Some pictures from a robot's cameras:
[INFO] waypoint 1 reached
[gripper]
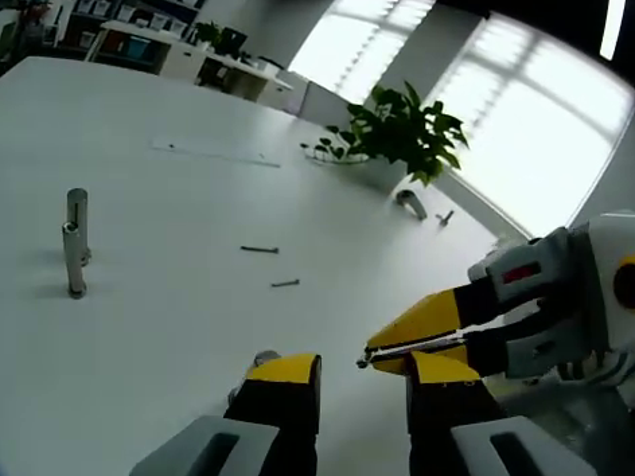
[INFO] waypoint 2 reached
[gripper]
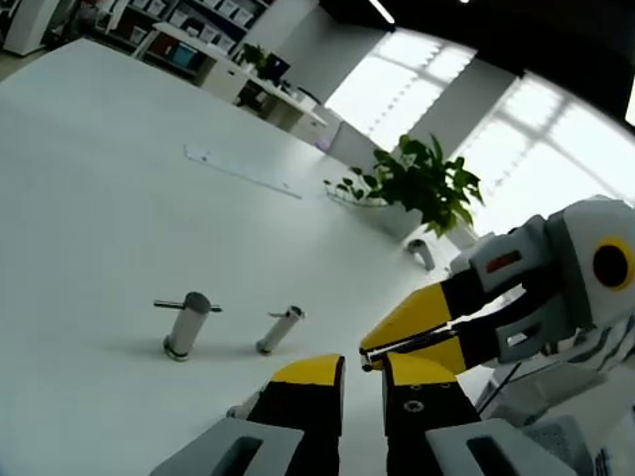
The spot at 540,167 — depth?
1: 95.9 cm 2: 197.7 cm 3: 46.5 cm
2
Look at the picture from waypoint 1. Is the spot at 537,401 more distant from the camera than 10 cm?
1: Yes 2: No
1
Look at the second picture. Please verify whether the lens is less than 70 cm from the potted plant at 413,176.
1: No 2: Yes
1
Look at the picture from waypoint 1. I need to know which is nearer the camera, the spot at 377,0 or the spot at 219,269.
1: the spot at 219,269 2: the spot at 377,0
1
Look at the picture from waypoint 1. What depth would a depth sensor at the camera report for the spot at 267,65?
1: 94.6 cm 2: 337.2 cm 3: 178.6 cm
2
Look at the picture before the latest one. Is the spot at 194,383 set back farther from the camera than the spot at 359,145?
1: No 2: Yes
1
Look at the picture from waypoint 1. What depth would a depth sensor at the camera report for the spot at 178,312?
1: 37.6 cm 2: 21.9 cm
2
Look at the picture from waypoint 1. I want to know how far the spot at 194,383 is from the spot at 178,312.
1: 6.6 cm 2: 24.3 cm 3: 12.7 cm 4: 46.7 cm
1
